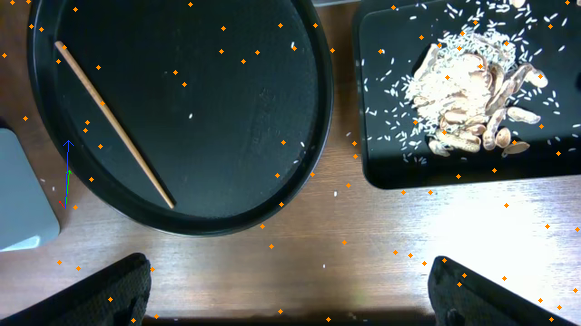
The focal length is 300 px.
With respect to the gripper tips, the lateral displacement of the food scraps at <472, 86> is 18.4 cm right.
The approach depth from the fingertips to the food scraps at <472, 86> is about 22.9 cm.
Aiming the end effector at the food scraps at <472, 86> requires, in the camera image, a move up.
